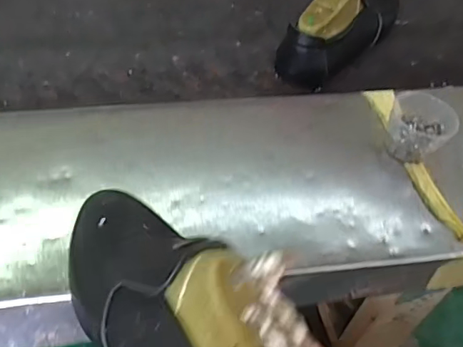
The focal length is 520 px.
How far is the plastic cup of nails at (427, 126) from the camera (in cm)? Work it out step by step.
Endpoints: (387, 126), (460, 126)
True size ≈ 7.4 cm
Apparent size = 460 - 387 = 73 px
Depth = focal length · true size / apparent size = 520 · 7.4 / 73 = 52.7 cm
